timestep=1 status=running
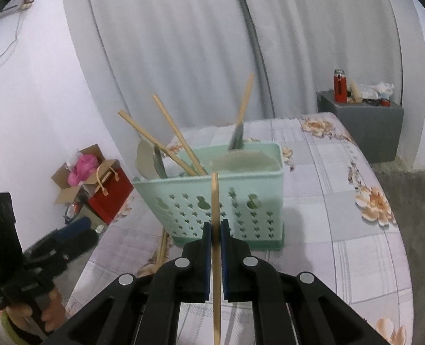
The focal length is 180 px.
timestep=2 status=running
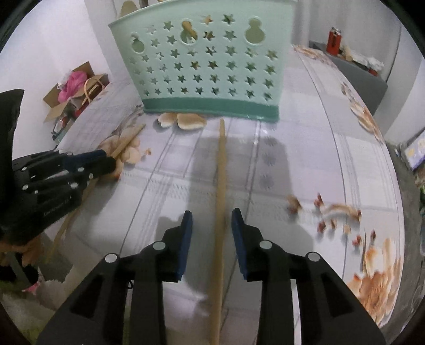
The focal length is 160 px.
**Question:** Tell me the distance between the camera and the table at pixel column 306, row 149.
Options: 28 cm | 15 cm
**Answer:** 15 cm

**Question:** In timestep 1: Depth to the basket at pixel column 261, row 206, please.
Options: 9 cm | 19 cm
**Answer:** 19 cm

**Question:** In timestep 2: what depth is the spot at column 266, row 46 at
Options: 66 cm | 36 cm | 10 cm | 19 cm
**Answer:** 10 cm

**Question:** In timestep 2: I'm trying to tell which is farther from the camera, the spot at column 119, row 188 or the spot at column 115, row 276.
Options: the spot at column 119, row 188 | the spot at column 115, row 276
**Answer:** the spot at column 119, row 188

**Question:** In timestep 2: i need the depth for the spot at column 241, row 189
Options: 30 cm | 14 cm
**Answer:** 14 cm

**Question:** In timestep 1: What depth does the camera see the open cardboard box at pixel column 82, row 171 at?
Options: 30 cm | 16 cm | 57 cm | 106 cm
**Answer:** 106 cm

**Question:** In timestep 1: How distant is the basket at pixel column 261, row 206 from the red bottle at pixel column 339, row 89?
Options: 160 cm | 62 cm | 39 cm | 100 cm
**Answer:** 100 cm

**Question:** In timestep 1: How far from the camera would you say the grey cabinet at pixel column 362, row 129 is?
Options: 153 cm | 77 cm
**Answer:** 77 cm

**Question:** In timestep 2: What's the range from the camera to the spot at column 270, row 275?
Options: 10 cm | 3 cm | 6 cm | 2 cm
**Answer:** 6 cm

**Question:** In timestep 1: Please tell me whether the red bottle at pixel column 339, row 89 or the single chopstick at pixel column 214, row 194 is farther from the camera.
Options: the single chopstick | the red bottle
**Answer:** the red bottle

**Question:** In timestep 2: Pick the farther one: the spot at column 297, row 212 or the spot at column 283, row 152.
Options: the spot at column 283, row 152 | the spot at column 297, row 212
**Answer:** the spot at column 283, row 152

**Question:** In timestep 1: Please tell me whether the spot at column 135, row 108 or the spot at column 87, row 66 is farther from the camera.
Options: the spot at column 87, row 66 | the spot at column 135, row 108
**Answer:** the spot at column 135, row 108

